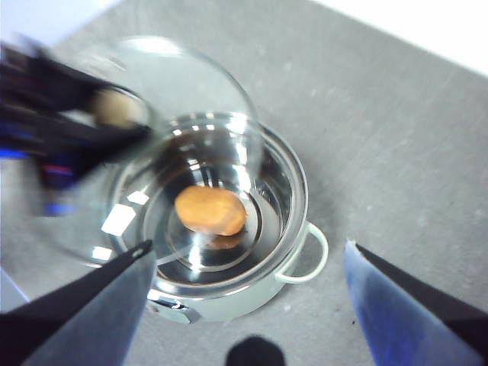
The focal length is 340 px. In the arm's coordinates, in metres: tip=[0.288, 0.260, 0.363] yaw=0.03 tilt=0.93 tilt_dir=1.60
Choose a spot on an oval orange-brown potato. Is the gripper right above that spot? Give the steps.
Oval orange-brown potato: at (211, 211)
Going straight down, the gripper lands at: (245, 351)
Error right in the image ≈ -0.044 m
Error up in the image ≈ 0.140 m
Image right, in the arm's axes = (cos(yaw), sin(yaw)) = (cos(0.03), sin(0.03)) = (1.000, 0.030)
Image up, in the arm's axes = (-sin(yaw), cos(yaw)) = (-0.030, 1.000)
Move = error right × image right + error up × image up = -0.044 × (1.000, 0.030) + 0.140 × (-0.030, 1.000) = (-0.048, 0.139) m
Target = tip + move = (0.288, 0.260) + (-0.048, 0.139) = (0.240, 0.399) m
Distance to move = √((-0.048)² + 0.139²) = 0.147 m
Lined up (within 0.02 m)? 0.147 ≥ 0.02, so no
